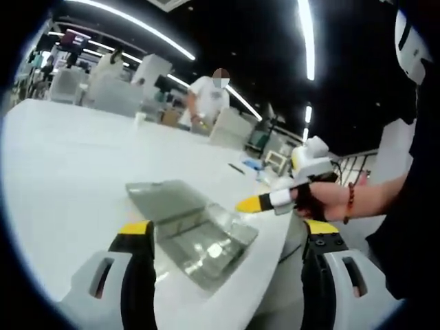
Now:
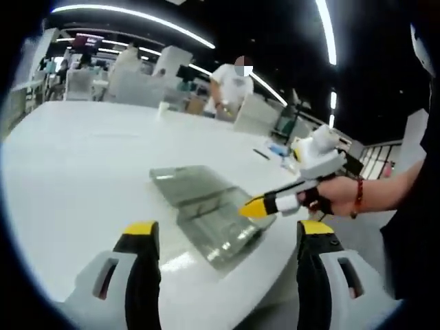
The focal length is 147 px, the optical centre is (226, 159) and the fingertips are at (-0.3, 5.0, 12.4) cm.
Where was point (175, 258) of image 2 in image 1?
[158, 279]
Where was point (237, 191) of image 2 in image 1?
[216, 208]
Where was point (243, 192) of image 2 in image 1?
[221, 209]
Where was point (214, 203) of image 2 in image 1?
[193, 220]
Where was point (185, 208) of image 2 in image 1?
[164, 226]
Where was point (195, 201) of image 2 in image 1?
[174, 218]
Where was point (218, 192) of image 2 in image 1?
[196, 209]
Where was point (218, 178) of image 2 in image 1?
[196, 194]
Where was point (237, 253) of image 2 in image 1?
[221, 272]
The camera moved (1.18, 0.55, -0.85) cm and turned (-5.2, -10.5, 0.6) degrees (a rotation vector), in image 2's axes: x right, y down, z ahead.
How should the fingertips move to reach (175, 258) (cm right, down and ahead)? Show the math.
In image 1: (158, 279)
Lens distortion: too large to triangulate
Depth by eye ≈ 16.6 cm
Right of the camera ≈ -7.3 cm
Down from the camera ≈ 14.2 cm
Offset = (right, down, depth) - fingertips = (-7.3, 14.2, 16.6) - (-0.3, 5.0, 12.4) = (-7.0, 9.2, 4.2) cm
Between the fingers? no
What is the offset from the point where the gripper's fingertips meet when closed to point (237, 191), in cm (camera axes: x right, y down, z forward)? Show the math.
In image 1: (216, 208)
Lens distortion: small
With the camera's turn undone = (216, 208) rotated by (5.2, 10.5, -0.6) degrees = (243, 194)
Shift in x = 243 - 237 = 6 px, too small to triangulate
Depth by eye ≈ 32.9 cm
Right of the camera = (x - centre x) * depth / focal length = (237 - 226) * 32.9 / 147 = 2.5 cm
Down from the camera = (y - centre y) * depth / focal length = (191 - 159) * 32.9 / 147 = 7.2 cm
Offset = (right, down, depth) - fingertips = (2.5, 7.2, 32.9) - (-0.3, 5.0, 12.4) = (2.8, 2.2, 20.5) cm
Between the fingers? no
